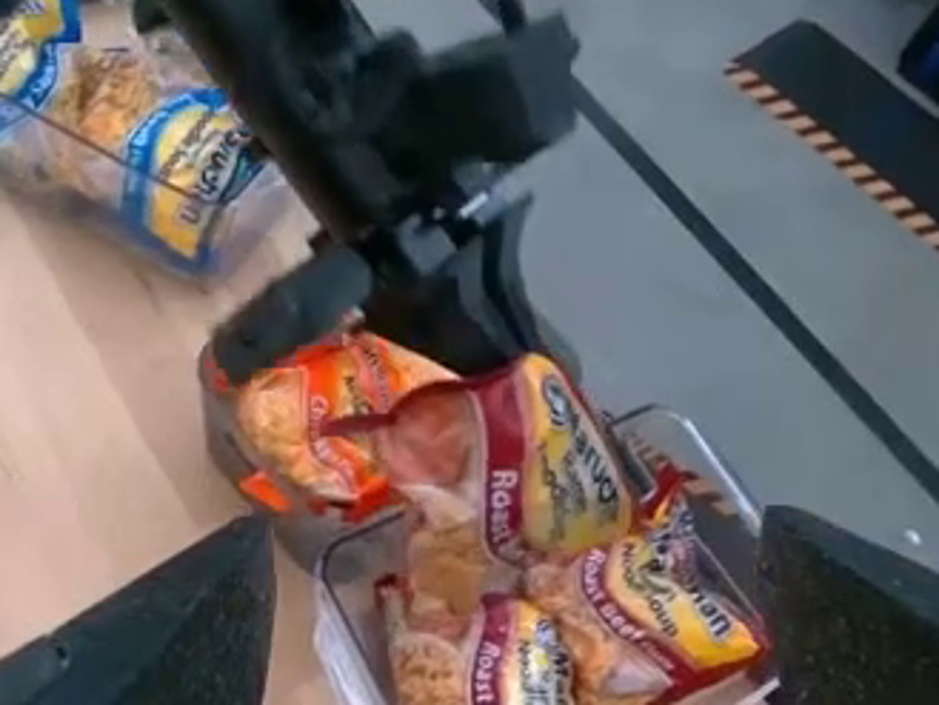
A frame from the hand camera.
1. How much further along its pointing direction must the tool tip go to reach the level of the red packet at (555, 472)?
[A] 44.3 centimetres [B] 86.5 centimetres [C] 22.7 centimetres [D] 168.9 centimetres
C
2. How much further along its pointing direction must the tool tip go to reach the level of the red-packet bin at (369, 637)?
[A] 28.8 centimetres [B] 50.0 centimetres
A
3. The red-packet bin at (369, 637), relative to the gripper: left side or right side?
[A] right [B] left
B
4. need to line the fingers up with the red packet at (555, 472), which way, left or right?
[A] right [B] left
A
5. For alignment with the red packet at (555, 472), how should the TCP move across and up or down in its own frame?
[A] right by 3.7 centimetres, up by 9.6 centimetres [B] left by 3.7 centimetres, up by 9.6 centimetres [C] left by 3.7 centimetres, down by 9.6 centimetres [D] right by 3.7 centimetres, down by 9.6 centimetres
D
